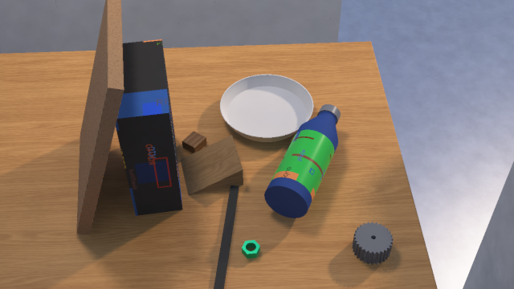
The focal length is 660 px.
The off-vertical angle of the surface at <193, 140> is 89°.
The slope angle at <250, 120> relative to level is 0°.
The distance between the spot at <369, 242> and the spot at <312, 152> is 0.135 m.
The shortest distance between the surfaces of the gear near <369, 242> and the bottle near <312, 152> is 0.063 m.
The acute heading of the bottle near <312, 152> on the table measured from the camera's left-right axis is 67°.
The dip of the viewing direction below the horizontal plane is 46°.
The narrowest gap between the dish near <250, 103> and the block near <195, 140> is 0.036 m.
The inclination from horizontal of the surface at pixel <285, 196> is 90°.
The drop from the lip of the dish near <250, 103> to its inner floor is 0.016 m.
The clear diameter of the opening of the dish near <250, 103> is 0.132 m.
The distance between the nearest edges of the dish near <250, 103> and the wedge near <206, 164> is 0.018 m.
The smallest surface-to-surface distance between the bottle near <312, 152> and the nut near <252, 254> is 0.055 m.
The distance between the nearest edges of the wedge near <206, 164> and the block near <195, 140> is 0.004 m.
